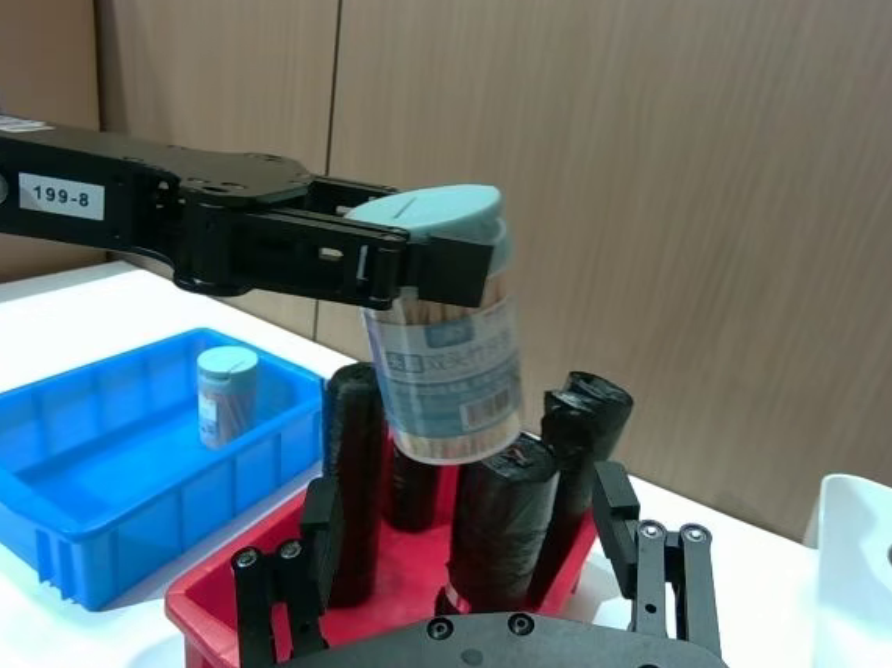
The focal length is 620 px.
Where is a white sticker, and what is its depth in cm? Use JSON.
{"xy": [64, 197], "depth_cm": 15.5}
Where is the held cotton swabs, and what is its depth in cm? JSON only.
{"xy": [433, 312], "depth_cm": 17.5}
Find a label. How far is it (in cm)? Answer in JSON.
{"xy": [453, 380], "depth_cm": 18.4}
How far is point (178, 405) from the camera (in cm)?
58.4
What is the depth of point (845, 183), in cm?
46.3
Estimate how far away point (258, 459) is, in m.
0.47
